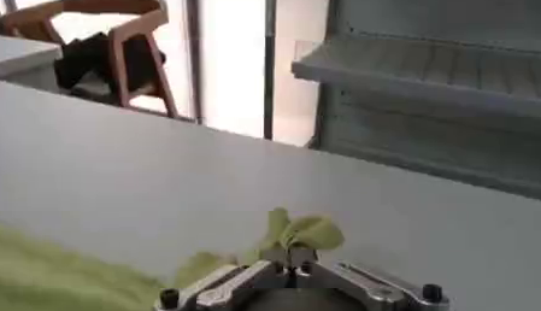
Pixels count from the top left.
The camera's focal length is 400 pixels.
what is distance between the spot at [150, 127] and the spot at [230, 45]
Measure in mm.

about 1308 mm

what is distance between the spot at [0, 165] and the spot at [94, 194]
Measure in mm.

about 121 mm

what is distance between the spot at [352, 99] and the spot at [109, 301]
Measure in mm.

about 1150 mm

Which of the spot at [94, 194] and the spot at [230, 45] is at the front, depth-wise?

the spot at [94, 194]

Which one is closer up, the spot at [76, 15] or the spot at [150, 127]?

the spot at [150, 127]

Guess how far the spot at [352, 99] is from the lens. Measure in mm.

about 1300 mm

Check whether the spot at [109, 301] lies at a greater depth than the spot at [0, 165]. Return a boolean.

false

